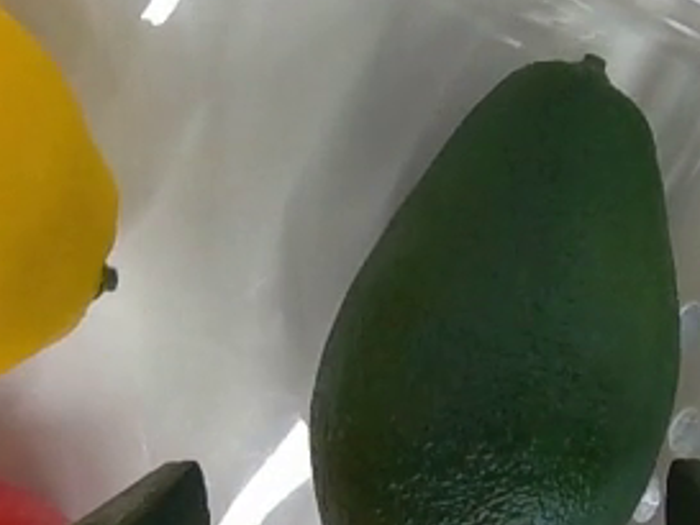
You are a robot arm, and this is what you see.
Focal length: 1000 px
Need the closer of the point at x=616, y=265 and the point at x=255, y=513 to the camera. the point at x=616, y=265
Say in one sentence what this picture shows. A dark green avocado-shaped fruit and part of a yellow fruit rest on a shiny pale surface, with a bit of something red in the lower left corner and dark gripper tips at the bottom edge.
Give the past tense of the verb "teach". Taught
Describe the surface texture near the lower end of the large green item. It looks slightly bumpy, with small glints of light on it.
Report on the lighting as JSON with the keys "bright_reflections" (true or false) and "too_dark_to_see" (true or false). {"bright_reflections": true, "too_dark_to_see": false}
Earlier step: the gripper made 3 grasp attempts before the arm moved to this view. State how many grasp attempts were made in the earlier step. 3 attempts
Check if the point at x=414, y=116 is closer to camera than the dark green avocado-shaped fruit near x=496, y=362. no
